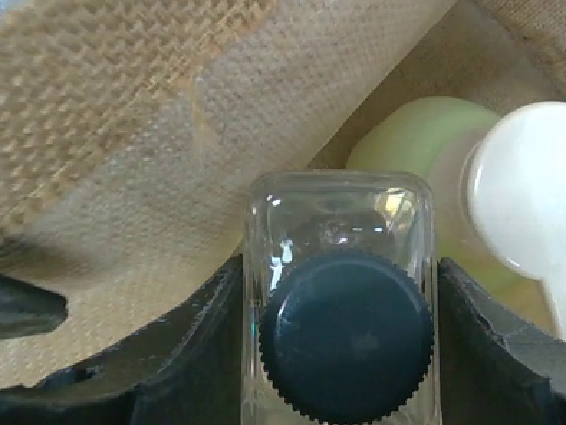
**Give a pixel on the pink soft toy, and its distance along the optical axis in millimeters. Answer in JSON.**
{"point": null, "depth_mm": null}

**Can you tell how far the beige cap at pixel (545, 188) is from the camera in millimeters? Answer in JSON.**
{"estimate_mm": 145}

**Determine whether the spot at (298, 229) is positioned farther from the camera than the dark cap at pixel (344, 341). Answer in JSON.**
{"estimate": true}

